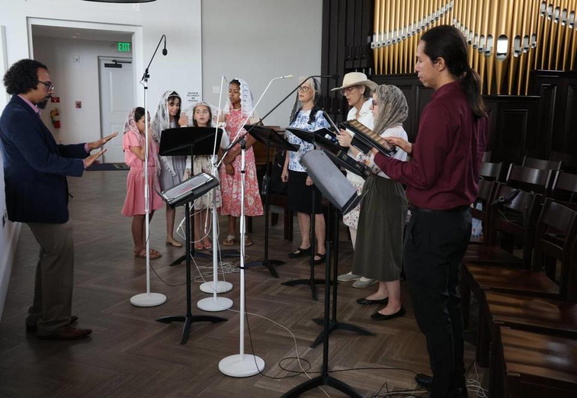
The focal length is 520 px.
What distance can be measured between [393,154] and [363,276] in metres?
1.20

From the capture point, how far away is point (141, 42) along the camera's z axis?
27.9 ft

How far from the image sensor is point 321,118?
4.30 meters

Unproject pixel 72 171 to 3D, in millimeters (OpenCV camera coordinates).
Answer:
(-1181, -153, 2854)

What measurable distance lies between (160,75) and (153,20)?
897 millimetres

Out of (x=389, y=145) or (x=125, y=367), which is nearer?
(x=389, y=145)

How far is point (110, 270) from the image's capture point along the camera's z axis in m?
4.30

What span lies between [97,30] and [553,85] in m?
6.76

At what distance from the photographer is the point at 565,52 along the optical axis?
5812 mm

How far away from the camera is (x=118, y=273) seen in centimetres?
422

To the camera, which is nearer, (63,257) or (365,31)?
(63,257)

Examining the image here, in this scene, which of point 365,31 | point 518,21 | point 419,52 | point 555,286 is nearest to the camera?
point 419,52

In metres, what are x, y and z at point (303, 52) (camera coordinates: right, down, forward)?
(0.27, -2.54, 9.07)

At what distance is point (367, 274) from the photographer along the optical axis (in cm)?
323

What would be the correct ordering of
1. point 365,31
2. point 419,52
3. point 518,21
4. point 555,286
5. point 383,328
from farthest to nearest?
point 365,31 → point 518,21 → point 383,328 → point 555,286 → point 419,52

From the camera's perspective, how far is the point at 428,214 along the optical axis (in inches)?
80.4

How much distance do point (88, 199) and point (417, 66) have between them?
639 centimetres

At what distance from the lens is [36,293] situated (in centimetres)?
310

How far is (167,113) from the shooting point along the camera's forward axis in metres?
4.70

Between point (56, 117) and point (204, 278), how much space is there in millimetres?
8594

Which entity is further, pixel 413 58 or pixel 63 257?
pixel 413 58

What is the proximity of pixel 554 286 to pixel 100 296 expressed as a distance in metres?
2.90

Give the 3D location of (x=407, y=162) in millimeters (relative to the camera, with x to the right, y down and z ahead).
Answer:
(466, -144, 2041)
